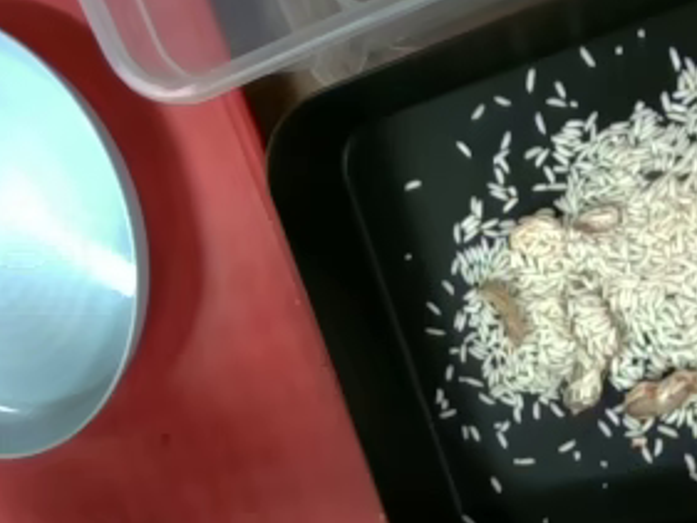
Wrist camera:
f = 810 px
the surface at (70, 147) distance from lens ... 13.0 in
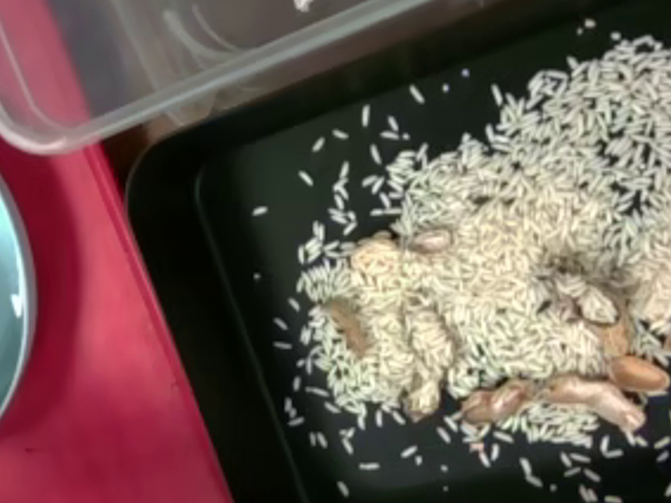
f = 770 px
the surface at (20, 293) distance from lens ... 12.3 in
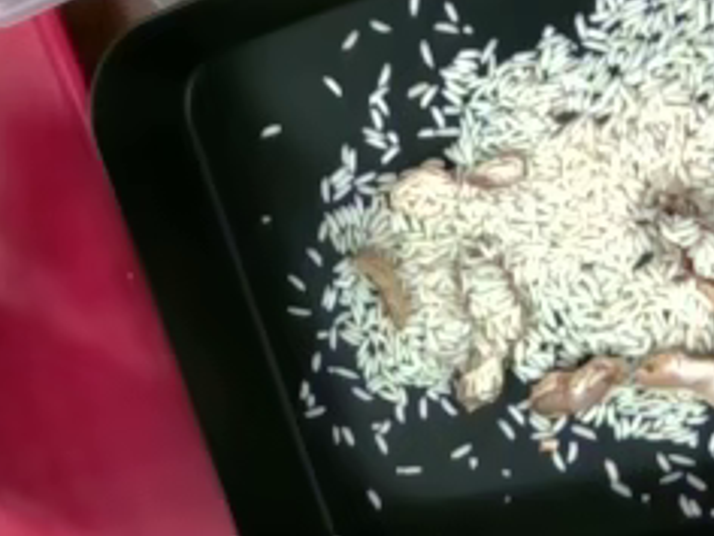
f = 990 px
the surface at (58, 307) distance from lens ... 12.2 in
